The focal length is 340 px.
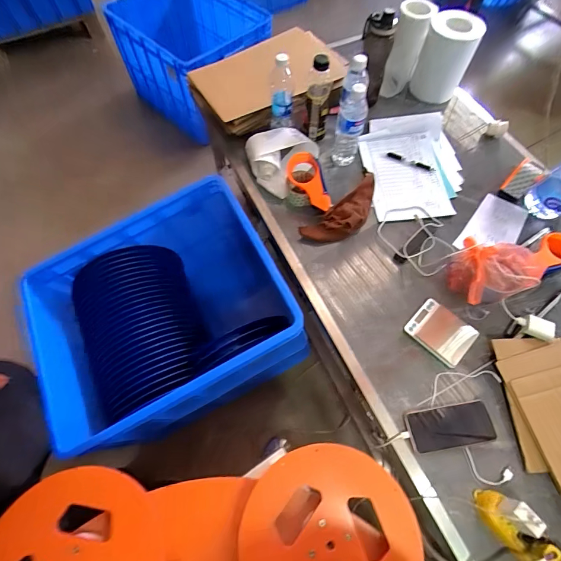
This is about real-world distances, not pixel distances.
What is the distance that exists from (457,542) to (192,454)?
2.407ft

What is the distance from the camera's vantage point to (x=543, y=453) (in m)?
0.62

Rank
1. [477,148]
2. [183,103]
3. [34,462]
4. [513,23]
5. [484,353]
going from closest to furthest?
1. [34,462]
2. [484,353]
3. [477,148]
4. [183,103]
5. [513,23]

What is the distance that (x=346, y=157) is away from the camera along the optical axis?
93.0cm

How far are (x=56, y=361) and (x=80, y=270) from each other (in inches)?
9.79

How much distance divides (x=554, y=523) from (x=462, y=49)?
1.14m

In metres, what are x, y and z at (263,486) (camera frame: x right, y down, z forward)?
(-0.029, 0.336, 0.552)

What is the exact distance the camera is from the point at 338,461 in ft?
1.83

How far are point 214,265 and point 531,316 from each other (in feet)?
3.02

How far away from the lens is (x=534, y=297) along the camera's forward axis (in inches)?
30.75

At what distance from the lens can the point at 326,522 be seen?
0.53 m

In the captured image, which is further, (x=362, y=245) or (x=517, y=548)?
(x=362, y=245)

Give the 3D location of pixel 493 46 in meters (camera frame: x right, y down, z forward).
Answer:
(1.302, -1.429, 2.066)

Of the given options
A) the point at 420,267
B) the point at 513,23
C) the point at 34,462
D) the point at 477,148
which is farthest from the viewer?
the point at 513,23

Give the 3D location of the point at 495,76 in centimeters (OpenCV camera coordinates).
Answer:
(138.9, -132.0, 218.6)

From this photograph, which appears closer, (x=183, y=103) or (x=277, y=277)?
(x=277, y=277)

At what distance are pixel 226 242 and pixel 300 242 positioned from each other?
358 mm

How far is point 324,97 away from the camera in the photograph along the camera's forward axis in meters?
0.86

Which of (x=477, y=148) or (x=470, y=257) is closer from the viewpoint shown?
(x=470, y=257)

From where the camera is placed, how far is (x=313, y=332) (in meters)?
1.16

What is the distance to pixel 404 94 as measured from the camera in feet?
3.37

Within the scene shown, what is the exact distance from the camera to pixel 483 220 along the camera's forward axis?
0.86 m

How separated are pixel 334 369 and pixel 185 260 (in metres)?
0.62
